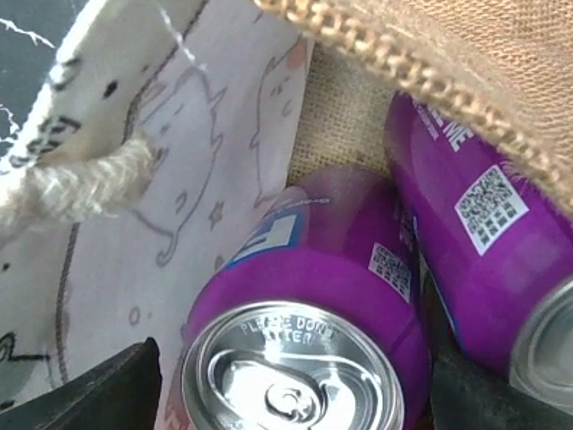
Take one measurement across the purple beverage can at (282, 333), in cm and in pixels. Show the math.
Actual span ≈ 5.6 cm
Endpoints: (191, 345), (422, 317)
Span in pixels = sqrt((422 - 191)^2 + (345 - 317)^2) = 233 px
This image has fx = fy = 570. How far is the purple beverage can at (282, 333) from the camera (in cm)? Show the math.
Depth = focal length * actual span / span in pixels = 570 * 5.6 / 233 = 13.7 cm
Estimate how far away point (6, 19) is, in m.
0.222
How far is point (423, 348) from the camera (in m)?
0.137
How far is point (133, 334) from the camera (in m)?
0.152
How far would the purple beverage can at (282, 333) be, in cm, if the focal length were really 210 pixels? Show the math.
Depth = focal length * actual span / span in pixels = 210 * 5.6 / 233 = 5.0 cm
